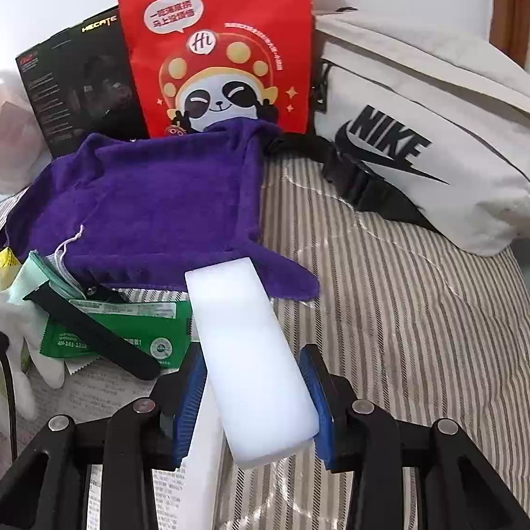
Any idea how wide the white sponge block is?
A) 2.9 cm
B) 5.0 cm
A) 2.9 cm

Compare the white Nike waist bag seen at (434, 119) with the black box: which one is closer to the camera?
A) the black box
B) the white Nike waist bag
B) the white Nike waist bag

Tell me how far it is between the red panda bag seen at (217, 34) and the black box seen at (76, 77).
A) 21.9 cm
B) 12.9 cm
A) 21.9 cm

